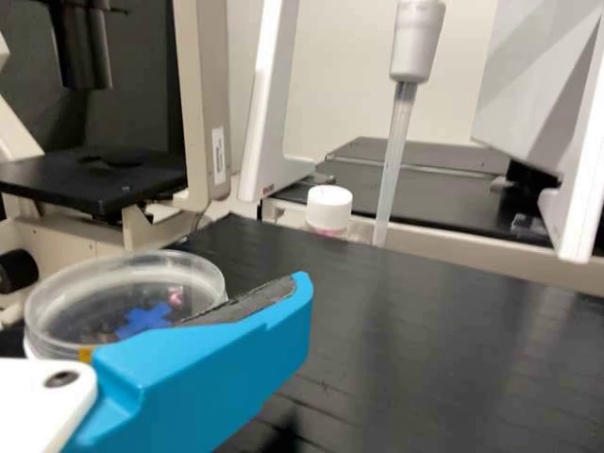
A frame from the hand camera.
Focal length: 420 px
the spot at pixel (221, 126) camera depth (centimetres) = 40.2
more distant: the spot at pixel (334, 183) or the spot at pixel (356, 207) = spot at pixel (334, 183)
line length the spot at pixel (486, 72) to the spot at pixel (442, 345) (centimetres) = 45.8
